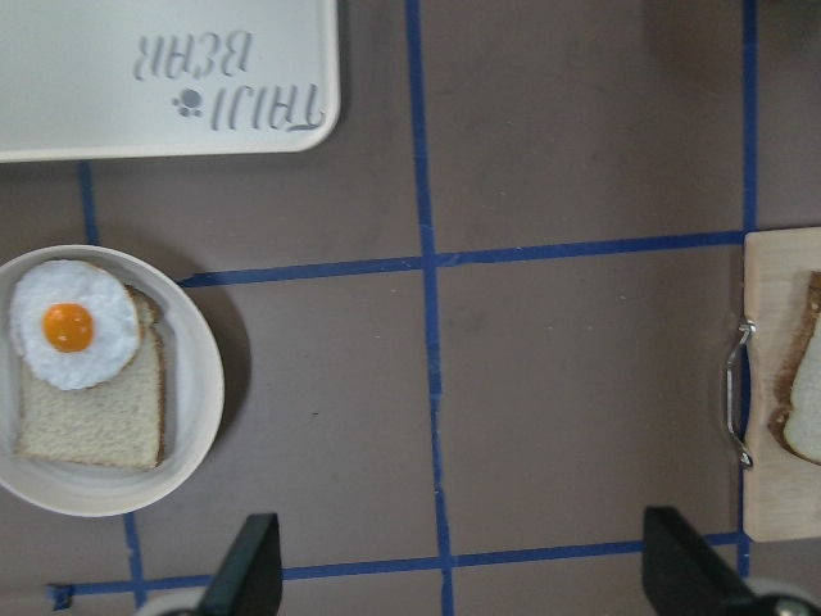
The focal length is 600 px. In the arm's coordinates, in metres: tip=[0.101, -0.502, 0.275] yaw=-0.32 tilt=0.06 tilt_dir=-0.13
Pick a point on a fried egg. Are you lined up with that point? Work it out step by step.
Fried egg: pixel (72, 315)
Where the gripper would land: (408, 351)
Gap right in the image ≈ -0.223 m
Gap up in the image ≈ 0.035 m
Image right, in the arm's axes = (cos(yaw), sin(yaw)) = (cos(-0.32), sin(-0.32)) = (0.949, -0.315)
Image up, in the arm's axes = (-sin(yaw), cos(yaw)) = (0.315, 0.949)
Move = gap right × image right + gap up × image up = -0.223 × (0.949, -0.315) + 0.035 × (0.315, 0.949) = (-0.201, 0.103) m
New position = tip + move = (0.101, -0.502) + (-0.201, 0.103) = (-0.100, -0.399) m
Distance to move = √((-0.201)² + 0.103²) = 0.226 m
Lined up (within 0.02 m)? 0.226 ≥ 0.02, so no
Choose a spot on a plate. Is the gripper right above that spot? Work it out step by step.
Plate: pixel (69, 488)
Where the gripper would land: (408, 351)
Gap right in the image ≈ -0.243 m
Gap up in the image ≈ -0.090 m
Image right, in the arm's axes = (cos(yaw), sin(yaw)) = (cos(-0.32), sin(-0.32)) = (0.949, -0.315)
Image up, in the arm's axes = (-sin(yaw), cos(yaw)) = (0.315, 0.949)
Move = gap right × image right + gap up × image up = -0.243 × (0.949, -0.315) + (-0.090) × (0.315, 0.949) = (-0.259, -0.009) m
New position = tip + move = (0.101, -0.502) + (-0.259, -0.009) = (-0.158, -0.511) m
Distance to move = √((-0.259)² + (-0.009)²) = 0.259 m
Lined up (within 0.02 m)? 0.259 ≥ 0.02, so no
